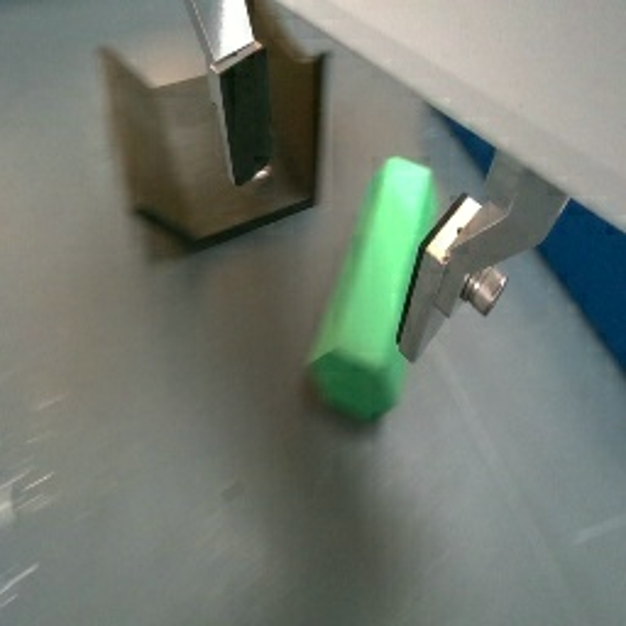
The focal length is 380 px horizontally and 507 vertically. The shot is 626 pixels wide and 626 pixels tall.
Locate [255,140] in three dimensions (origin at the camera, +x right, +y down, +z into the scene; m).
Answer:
(-0.023, -0.059, 0.174)

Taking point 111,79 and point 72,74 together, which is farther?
point 72,74

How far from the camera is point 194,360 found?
0.193 meters

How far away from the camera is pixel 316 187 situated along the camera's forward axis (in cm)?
23.2

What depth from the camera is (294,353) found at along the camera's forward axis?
0.197 m

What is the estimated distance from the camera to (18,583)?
0.489ft

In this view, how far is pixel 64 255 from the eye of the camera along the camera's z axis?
0.217 metres

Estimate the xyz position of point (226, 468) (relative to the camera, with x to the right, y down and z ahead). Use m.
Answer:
(-0.036, 0.053, 0.171)

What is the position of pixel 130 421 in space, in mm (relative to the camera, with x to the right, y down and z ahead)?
(-82, 38, 178)

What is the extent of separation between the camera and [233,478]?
0.170m

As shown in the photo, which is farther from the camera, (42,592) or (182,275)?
(182,275)

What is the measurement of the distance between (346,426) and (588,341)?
0.143 m

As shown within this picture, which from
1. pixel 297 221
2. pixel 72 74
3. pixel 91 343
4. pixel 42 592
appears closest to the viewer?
pixel 42 592

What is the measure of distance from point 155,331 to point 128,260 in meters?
0.042

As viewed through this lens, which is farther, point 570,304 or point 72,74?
point 72,74

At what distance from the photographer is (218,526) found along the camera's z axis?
16.1 centimetres

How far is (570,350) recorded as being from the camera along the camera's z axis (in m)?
0.206

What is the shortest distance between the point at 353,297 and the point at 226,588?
10.4 cm

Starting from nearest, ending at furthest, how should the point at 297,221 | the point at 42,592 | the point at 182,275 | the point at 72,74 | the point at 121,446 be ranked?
the point at 42,592, the point at 121,446, the point at 182,275, the point at 297,221, the point at 72,74

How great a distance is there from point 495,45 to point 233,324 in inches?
6.40

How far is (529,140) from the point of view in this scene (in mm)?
62

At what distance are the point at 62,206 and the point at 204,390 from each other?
13.5 centimetres
